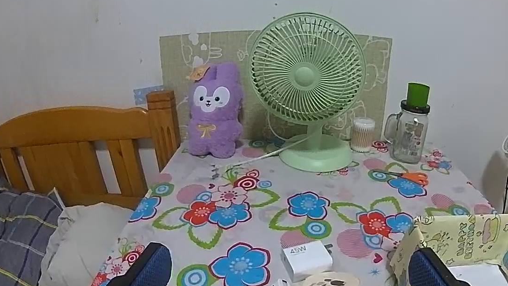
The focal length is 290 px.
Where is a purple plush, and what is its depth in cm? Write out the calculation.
Position in the image: (214, 113)
Edges: (189, 109), (240, 110)
Size in the image = sqrt((240 - 189)**2 + (110 - 109)**2) = 51 px
True size ~ 12.1 cm
Depth = focal length * true size / size in the image = 290 * 12.1 / 51 = 68.8 cm
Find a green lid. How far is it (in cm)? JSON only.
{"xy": [418, 94], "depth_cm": 58.4}
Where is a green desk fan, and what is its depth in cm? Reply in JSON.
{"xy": [309, 89], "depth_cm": 49.4}
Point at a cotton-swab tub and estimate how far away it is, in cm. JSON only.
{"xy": [362, 136], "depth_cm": 69.0}
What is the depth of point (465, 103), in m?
0.739
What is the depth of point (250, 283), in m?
0.349
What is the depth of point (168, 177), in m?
0.580
